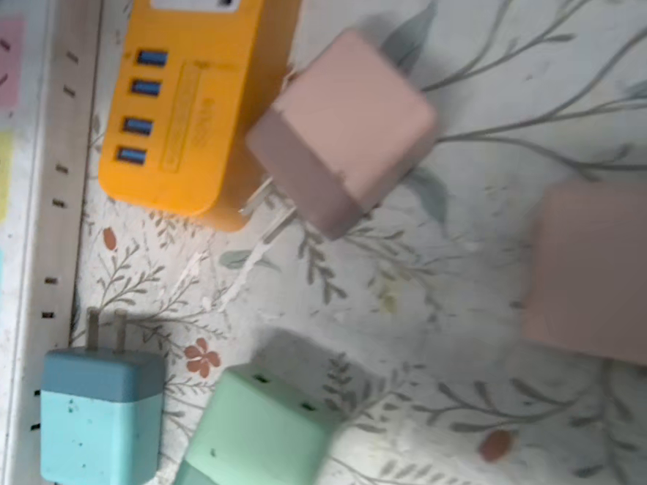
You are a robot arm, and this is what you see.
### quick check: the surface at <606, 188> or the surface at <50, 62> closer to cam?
surface at <606, 188>

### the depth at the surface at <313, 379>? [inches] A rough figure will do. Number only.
7

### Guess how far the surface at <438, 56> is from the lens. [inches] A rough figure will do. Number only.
7

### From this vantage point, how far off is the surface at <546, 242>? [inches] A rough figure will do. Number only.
6

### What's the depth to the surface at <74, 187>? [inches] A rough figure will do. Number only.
8

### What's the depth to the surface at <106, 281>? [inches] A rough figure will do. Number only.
8

